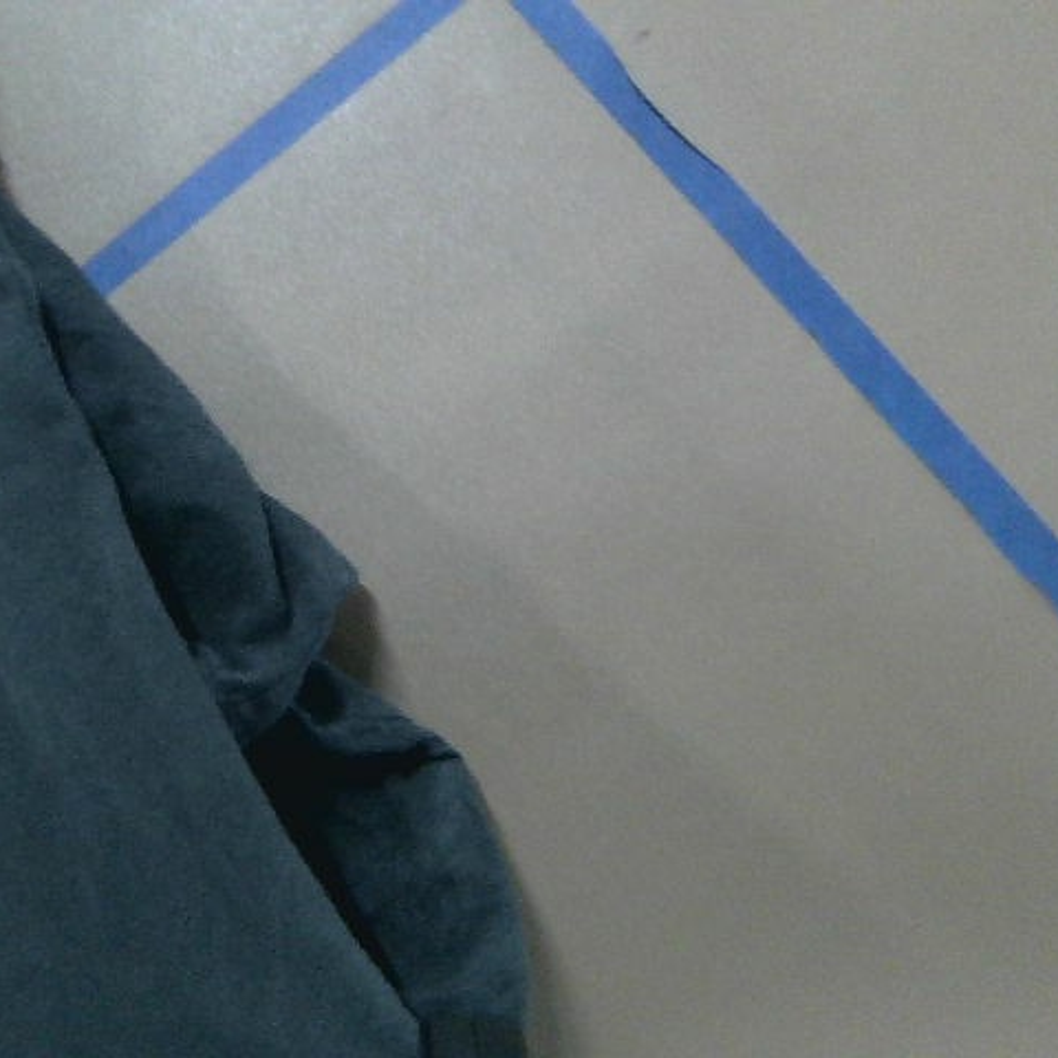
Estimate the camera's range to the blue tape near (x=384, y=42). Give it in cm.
23.1
